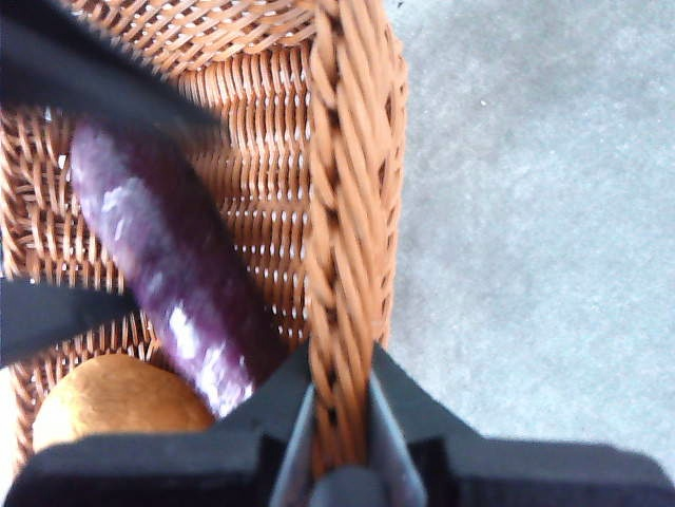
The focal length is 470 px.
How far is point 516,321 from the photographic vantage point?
0.23m

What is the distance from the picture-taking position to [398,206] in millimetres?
152

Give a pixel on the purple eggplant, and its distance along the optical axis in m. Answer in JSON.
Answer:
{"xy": [174, 286], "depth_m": 0.171}

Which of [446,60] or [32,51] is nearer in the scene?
[32,51]

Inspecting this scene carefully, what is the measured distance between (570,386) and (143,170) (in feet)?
0.67

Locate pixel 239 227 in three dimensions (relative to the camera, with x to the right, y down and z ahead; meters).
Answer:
(-0.043, -0.010, 0.194)

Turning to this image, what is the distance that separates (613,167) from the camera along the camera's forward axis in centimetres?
21.1

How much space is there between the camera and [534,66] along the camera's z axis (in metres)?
0.23

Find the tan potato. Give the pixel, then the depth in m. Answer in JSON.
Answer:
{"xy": [111, 406], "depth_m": 0.169}

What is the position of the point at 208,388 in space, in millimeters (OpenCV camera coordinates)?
(-47, 47, 165)

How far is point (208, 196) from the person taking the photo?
7.65 inches

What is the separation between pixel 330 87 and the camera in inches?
3.92

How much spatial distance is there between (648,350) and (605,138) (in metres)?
0.09

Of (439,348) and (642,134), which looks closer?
(642,134)

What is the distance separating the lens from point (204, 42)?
0.19 meters

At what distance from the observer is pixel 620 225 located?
0.21 meters

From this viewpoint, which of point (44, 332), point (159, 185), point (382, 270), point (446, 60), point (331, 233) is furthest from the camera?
point (446, 60)

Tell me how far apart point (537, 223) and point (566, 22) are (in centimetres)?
9.3

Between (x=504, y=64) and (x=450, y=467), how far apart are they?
0.22 metres
